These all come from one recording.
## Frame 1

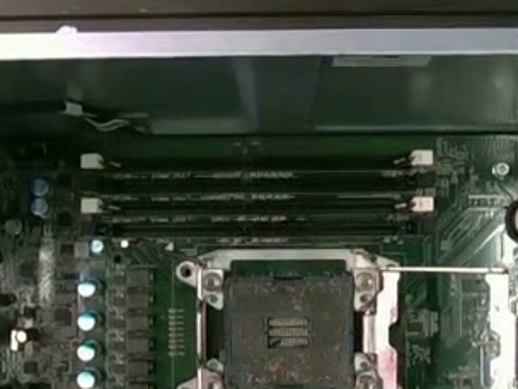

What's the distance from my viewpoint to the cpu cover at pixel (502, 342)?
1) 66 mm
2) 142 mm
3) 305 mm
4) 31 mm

3

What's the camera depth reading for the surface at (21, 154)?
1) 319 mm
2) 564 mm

1

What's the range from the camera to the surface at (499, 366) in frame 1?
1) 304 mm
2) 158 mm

1

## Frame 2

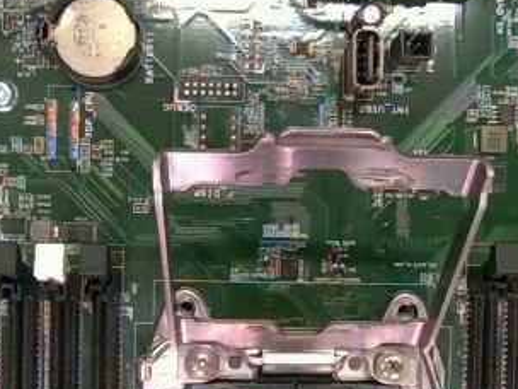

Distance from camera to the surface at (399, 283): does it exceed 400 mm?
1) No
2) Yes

1

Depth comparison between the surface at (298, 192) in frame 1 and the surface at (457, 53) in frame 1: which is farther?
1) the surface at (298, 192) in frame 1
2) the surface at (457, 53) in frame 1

1

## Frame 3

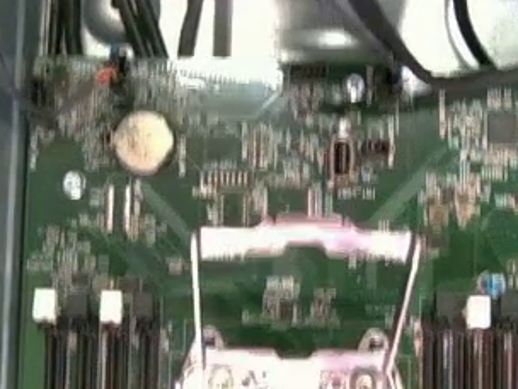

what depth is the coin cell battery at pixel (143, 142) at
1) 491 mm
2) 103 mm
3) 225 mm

3

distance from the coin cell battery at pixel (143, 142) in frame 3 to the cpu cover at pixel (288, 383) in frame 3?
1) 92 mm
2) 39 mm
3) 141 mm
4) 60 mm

1

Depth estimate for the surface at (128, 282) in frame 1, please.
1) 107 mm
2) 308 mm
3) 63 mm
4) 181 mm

2

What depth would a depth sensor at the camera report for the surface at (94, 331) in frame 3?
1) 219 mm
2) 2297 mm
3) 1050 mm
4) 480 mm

1

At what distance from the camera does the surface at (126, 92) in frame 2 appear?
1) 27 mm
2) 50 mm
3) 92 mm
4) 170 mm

4

